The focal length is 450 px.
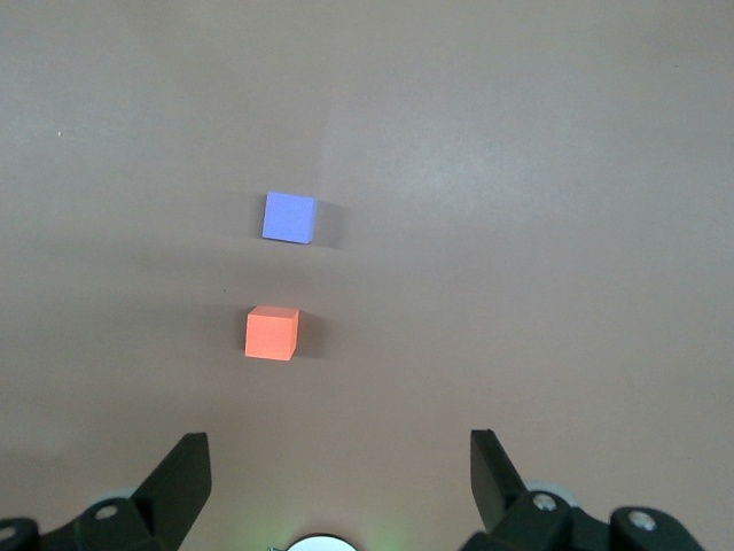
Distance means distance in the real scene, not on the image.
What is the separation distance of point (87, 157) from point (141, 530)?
26.76 inches

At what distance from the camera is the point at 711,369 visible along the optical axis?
67.6 cm

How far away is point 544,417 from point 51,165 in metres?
0.825

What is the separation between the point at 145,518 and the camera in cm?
11.1

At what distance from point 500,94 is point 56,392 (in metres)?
0.801

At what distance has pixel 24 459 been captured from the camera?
703mm

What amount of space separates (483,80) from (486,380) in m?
0.436

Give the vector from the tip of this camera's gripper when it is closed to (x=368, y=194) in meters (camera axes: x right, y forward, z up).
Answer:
(0.009, 0.473, 0.178)

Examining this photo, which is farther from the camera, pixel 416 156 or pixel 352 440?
pixel 352 440

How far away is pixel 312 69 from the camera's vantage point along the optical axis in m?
0.609

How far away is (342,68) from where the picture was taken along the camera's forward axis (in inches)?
23.98

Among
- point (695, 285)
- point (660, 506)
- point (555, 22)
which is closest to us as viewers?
point (555, 22)

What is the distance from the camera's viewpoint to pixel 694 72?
0.607 metres

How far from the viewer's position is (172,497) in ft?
0.397

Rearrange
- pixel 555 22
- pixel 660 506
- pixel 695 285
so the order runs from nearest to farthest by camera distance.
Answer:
pixel 555 22, pixel 695 285, pixel 660 506

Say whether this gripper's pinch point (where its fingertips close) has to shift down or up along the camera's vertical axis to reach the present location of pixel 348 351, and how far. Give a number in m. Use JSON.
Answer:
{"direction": "down", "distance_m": 0.053}

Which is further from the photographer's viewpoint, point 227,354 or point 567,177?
point 227,354

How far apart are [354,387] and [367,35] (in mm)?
507

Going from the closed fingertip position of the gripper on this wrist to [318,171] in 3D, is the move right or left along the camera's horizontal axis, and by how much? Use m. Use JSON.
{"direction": "left", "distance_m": 0.063}

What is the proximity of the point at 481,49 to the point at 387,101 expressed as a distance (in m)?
0.146

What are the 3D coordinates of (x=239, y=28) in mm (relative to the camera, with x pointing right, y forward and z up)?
(-179, 601, 340)

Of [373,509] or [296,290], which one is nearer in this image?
[296,290]

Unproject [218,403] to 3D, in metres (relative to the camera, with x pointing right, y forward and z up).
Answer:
(-0.236, 0.689, -0.196)

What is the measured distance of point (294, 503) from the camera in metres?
0.715

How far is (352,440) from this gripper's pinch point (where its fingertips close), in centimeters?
56.9

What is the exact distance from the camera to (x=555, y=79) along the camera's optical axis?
61.0 centimetres

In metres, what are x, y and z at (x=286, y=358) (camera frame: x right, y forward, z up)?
(-0.115, 0.610, -0.112)
